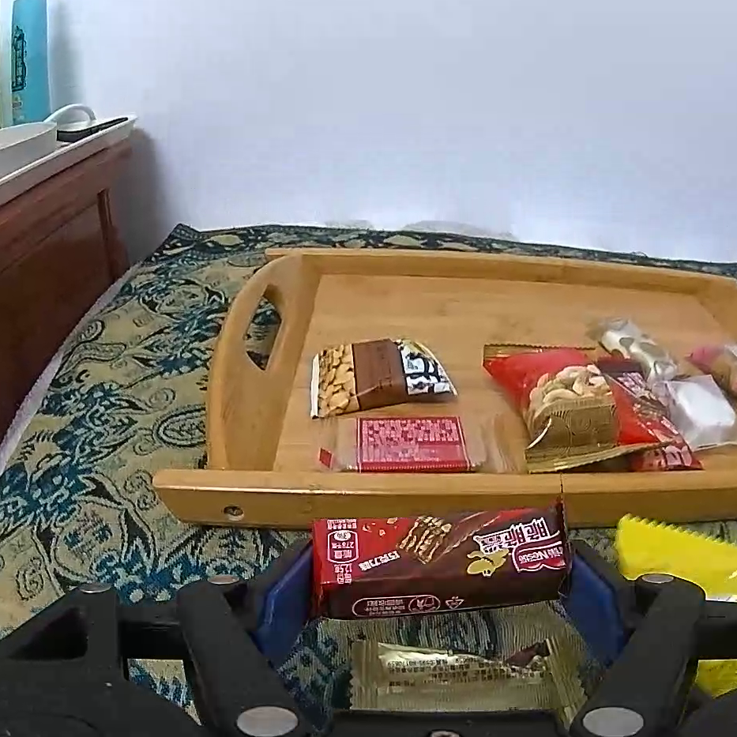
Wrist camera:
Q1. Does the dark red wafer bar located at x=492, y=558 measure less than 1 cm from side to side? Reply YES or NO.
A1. NO.

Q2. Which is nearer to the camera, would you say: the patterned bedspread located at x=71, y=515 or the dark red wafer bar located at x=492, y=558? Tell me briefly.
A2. Pretty sure it's the dark red wafer bar.

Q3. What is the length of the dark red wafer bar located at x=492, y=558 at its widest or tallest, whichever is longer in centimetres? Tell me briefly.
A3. close to 5.9 cm

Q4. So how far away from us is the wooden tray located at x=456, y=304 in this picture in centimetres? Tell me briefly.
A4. 39.1 cm, roughly.

